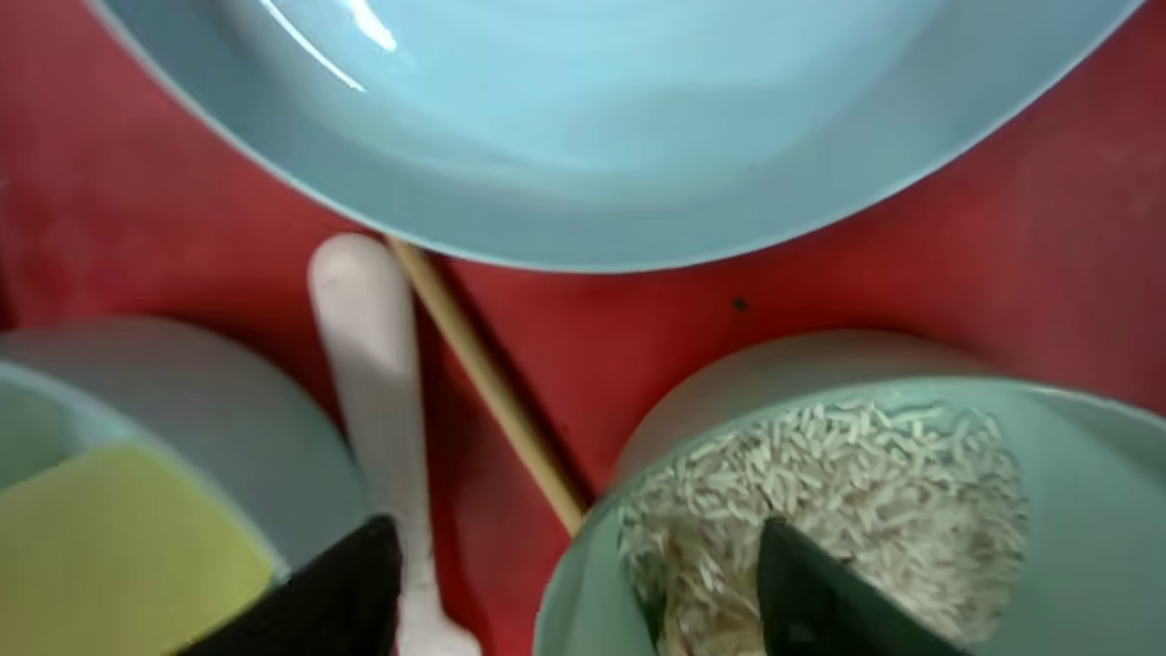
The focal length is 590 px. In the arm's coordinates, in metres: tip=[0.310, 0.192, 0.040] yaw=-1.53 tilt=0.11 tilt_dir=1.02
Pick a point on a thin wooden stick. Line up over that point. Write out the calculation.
Thin wooden stick: pixel (487, 379)
Spot straight below the gripper: (597, 401)
Offset right in the picture ≈ -0.026 m
Offset up in the picture ≈ 0.007 m
Picture right, in the arm's axes = (cos(yaw), sin(yaw)) = (cos(-1.53), sin(-1.53)) = (0.041, -0.999)
Picture up, in the arm's axes = (-sin(yaw), cos(yaw)) = (0.999, 0.041)
Move = offset right · picture right + offset up · picture up = -0.026 · (0.041, -0.999) + 0.007 · (0.999, 0.041) = (0.006, 0.026) m
New position = tip + move = (0.310, 0.192) + (0.006, 0.026) = (0.316, 0.218) m
Length of the move = √(0.006² + 0.026²) = 0.027 m
Lined up already (within 0.02 m)? 0.027 ≥ 0.02, so no
